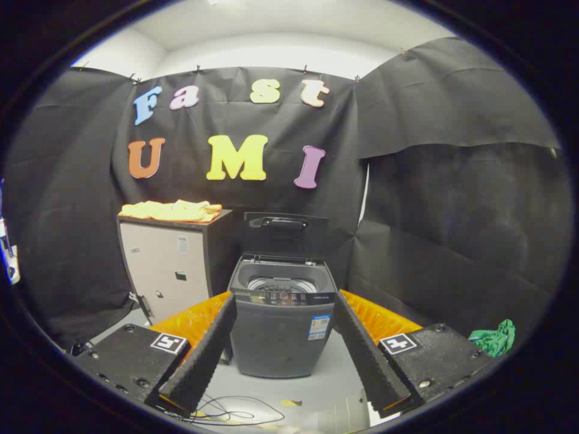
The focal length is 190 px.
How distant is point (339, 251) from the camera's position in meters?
1.24

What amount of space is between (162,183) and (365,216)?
135.6 cm

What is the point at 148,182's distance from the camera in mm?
1075

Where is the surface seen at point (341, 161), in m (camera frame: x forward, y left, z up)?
(1.162, -0.327, 0.403)

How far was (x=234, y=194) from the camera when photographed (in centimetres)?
114.6

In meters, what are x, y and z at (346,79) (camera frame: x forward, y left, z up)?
(1.032, -0.425, 1.183)

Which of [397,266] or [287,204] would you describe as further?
[287,204]

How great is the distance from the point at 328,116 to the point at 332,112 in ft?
0.16

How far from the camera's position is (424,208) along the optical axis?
0.70 m

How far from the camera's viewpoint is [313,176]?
1.17 metres

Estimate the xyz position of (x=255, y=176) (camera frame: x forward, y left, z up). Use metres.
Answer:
(1.130, 0.203, 0.275)

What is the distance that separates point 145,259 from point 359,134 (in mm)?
1383

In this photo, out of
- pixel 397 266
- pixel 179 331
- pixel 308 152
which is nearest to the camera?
pixel 179 331

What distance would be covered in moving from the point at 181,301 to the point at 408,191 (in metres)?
1.12

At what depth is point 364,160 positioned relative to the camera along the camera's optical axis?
1.16 meters

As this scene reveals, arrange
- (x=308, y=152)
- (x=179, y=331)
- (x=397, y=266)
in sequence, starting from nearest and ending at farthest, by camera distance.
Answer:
1. (x=179, y=331)
2. (x=397, y=266)
3. (x=308, y=152)

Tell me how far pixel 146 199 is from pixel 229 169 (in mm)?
681

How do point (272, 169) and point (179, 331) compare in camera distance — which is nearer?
point (179, 331)

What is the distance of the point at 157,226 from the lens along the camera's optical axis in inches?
20.27

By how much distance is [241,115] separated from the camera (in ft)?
3.40

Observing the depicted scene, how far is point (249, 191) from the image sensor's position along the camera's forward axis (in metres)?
1.15

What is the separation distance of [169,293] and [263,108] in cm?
124.6

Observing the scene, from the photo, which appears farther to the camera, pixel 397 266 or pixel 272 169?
pixel 272 169
